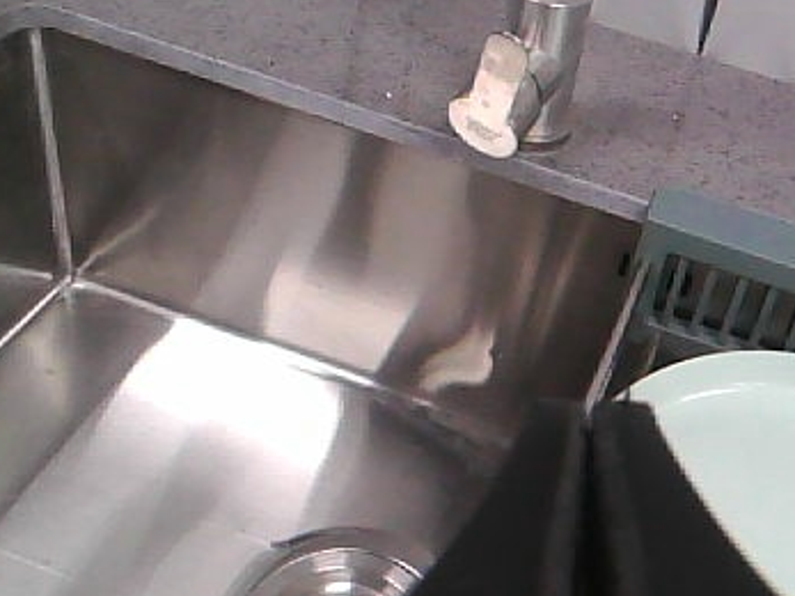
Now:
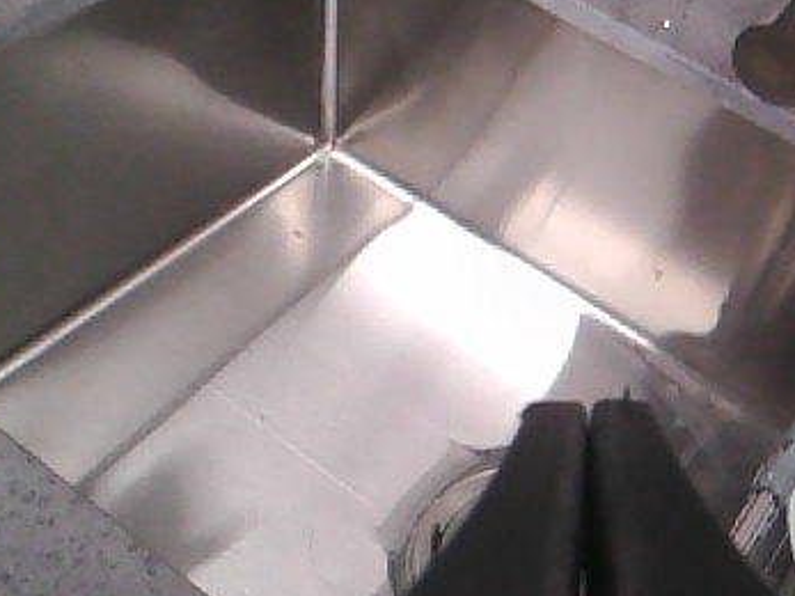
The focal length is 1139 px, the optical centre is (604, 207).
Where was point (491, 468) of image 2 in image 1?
[299, 555]
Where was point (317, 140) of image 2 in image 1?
[55, 275]
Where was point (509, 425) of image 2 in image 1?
[307, 508]
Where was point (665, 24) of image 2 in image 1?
[387, 95]
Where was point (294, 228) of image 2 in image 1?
[46, 367]
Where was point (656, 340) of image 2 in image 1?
[435, 398]
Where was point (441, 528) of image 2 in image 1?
out of view
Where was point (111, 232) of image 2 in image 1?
out of view
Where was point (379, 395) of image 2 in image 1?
[168, 510]
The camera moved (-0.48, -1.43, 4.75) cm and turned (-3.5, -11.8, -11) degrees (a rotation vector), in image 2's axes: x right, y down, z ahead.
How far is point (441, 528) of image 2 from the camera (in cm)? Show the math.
In image 1: out of view, so can't triangulate
Estimated depth ~ 60.9 cm
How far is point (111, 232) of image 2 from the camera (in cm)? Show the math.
In image 1: out of view, so can't triangulate
Estimated depth ~ 63.8 cm
